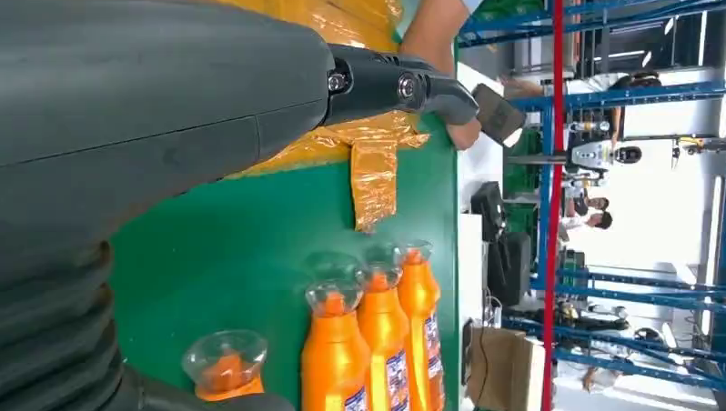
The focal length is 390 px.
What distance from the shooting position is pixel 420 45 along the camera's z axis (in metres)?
0.56

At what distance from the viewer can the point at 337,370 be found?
0.41 metres

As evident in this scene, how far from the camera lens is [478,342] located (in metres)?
1.03

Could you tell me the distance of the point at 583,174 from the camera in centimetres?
342.1

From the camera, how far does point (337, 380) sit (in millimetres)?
404

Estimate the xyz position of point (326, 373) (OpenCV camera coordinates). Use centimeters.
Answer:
(-3.8, 17.3, 40.4)

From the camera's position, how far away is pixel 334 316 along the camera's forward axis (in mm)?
414

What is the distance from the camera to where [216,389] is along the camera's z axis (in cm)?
29.4

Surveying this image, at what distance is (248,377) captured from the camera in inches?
11.83

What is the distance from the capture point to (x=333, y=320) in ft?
1.36
